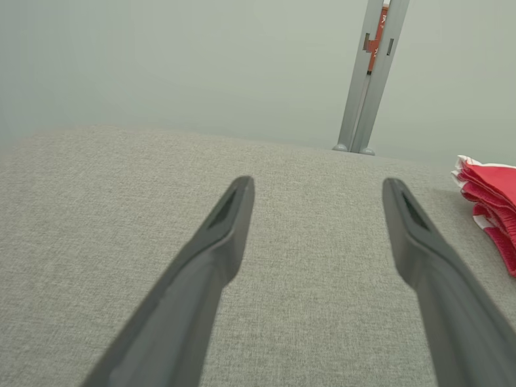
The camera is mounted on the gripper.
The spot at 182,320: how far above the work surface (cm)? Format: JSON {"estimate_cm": 14.2}
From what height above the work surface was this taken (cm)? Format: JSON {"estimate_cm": 20.2}
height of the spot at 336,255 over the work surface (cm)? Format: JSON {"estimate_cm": 0.0}
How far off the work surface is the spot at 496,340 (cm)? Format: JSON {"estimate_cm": 15.0}
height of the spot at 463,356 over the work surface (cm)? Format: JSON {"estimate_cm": 14.7}
